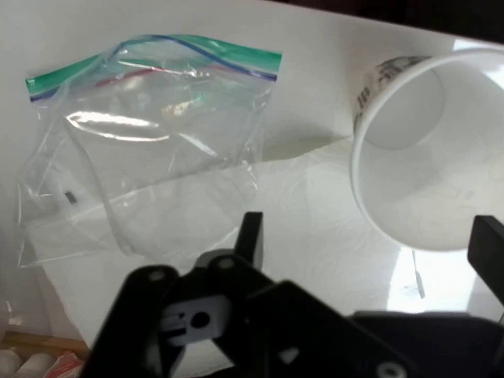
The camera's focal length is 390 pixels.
Tell me how wide the bag at 153,147 is. Report lengths in meters. No need to be exact. -> About 0.15m
